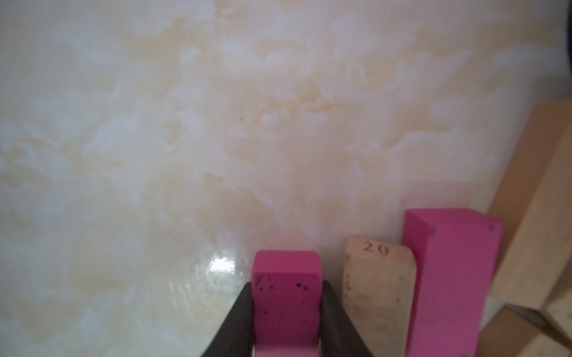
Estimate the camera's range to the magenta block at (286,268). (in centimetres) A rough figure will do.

8 centimetres

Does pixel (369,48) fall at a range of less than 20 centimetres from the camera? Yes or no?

yes

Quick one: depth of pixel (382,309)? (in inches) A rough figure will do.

3 inches

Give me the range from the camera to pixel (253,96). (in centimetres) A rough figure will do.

8 centimetres

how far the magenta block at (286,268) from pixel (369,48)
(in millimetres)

87 millimetres

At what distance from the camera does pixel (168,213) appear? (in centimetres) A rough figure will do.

9 centimetres

